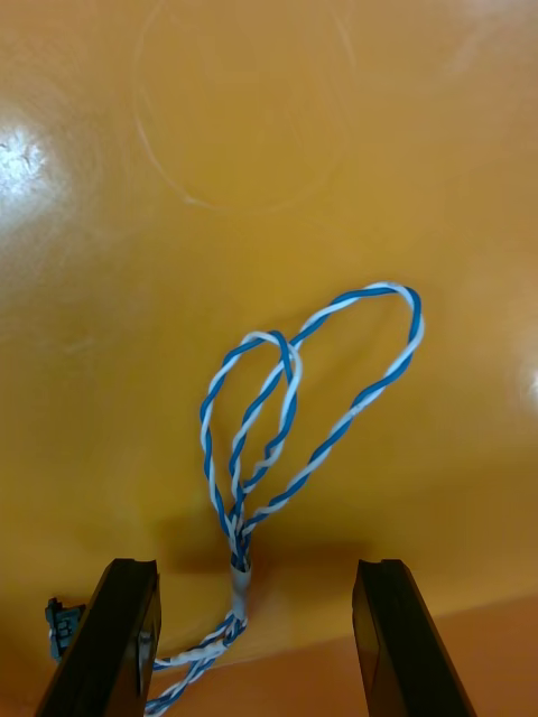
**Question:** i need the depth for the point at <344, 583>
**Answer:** 11.5 centimetres.

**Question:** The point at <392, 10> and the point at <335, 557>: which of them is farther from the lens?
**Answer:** The point at <335, 557>.

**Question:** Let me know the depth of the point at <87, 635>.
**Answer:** 8.3 centimetres.

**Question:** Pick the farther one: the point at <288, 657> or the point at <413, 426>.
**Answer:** The point at <288, 657>.

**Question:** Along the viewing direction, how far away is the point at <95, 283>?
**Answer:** 8.0 centimetres.

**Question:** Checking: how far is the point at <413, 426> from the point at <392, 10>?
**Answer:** 7.1 centimetres.

